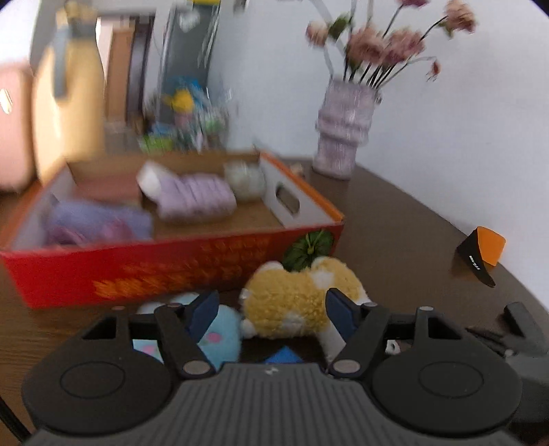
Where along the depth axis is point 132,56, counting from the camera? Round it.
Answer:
About 311 centimeters from the camera.
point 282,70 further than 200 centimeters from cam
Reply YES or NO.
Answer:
NO.
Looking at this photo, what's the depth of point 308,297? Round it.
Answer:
Estimated at 19 centimeters.
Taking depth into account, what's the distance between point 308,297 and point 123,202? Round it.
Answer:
Roughly 26 centimeters.
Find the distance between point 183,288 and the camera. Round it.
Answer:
It's about 21 centimeters away.
